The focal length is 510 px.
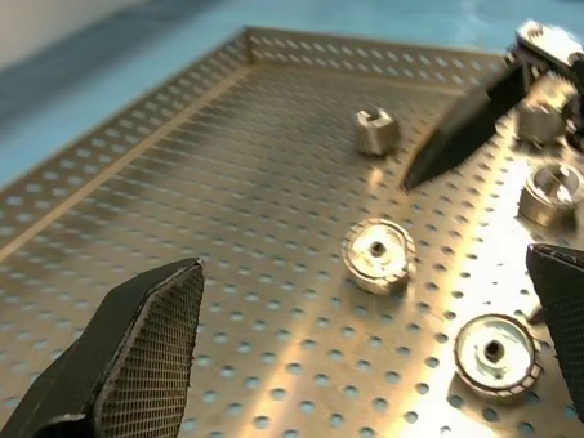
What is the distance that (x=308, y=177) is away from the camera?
36.6 centimetres

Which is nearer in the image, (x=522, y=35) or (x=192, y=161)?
(x=522, y=35)

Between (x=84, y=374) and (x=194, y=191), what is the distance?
12.13 inches

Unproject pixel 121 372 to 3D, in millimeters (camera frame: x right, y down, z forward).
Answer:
(-22, 20, 67)

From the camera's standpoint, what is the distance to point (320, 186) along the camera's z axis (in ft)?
1.174

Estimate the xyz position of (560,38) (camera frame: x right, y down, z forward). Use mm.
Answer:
(113, -77, 204)

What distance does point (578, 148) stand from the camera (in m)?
0.208

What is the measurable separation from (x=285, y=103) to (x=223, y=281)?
0.210m

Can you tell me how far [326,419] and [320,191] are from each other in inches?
6.47

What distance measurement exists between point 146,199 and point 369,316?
0.189 meters

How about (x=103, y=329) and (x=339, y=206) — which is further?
(x=339, y=206)

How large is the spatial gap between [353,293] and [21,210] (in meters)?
0.236

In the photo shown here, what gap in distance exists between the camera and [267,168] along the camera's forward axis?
380 mm

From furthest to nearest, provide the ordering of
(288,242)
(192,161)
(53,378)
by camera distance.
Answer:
(192,161), (288,242), (53,378)

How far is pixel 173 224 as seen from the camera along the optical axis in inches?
13.57

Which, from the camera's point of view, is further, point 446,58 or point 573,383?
point 446,58

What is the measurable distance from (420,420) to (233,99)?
0.335 metres

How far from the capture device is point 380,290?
0.275 m

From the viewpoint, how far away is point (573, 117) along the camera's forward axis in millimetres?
211

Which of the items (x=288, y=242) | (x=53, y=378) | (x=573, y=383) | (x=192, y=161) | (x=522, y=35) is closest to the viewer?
(x=53, y=378)

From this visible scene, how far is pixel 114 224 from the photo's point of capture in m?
0.352

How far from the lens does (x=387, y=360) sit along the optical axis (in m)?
0.247

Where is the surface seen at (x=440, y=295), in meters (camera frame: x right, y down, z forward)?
(0.081, 0.042, 0.273)
